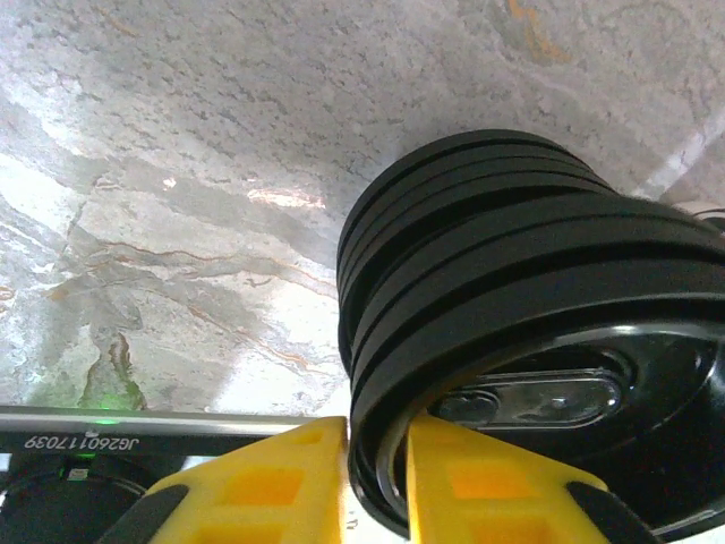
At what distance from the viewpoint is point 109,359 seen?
176 mm

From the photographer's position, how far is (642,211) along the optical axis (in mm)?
69

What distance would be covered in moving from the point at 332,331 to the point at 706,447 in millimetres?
124

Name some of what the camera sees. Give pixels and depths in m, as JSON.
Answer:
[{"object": "top lid", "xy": [534, 399], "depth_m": 0.103}]

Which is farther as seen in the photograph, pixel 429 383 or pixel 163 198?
pixel 163 198

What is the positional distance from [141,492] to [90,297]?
0.314 ft

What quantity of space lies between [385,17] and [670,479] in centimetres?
13.6

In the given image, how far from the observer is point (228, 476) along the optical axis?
0.218ft

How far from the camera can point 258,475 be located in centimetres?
7.0

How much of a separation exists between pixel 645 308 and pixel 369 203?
0.291 ft

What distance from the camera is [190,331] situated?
17.3cm

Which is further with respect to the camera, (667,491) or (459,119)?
(459,119)

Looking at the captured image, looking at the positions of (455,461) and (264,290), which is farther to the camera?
(264,290)

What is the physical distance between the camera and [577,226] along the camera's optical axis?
0.068 metres

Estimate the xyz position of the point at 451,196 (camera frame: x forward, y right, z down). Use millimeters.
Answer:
(102, 19, -17)

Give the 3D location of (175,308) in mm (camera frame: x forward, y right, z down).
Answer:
(167, -73, 14)

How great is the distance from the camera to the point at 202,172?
5.52 inches

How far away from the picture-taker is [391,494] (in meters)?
0.094
